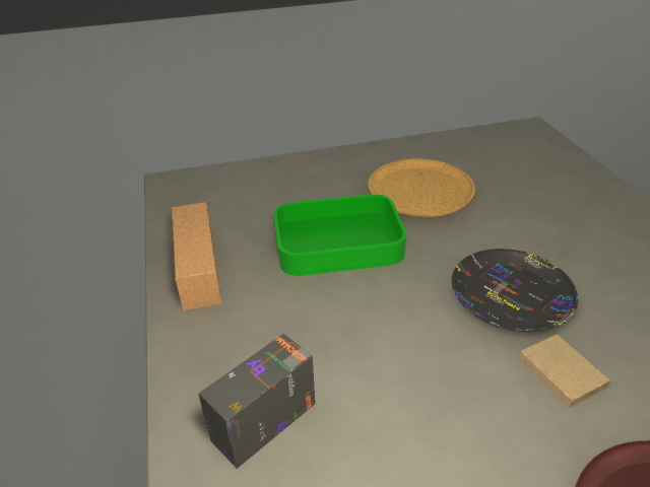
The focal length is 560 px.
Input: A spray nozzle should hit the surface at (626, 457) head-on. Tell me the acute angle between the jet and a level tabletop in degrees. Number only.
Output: 62
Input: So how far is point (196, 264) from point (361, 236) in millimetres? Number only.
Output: 251
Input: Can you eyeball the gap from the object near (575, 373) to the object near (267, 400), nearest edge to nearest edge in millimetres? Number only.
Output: 242
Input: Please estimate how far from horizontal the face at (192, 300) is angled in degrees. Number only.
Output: 90
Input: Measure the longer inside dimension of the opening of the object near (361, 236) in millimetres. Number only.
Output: 171
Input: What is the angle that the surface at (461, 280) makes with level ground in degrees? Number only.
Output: 33
